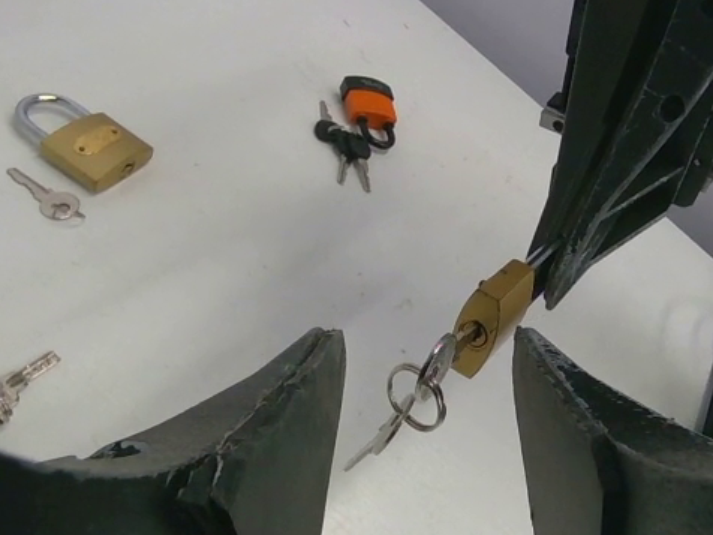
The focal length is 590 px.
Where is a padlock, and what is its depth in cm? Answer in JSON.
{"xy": [492, 312], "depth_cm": 16.2}
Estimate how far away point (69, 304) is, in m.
0.298
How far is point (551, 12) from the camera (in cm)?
69.6
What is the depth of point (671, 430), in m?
0.083
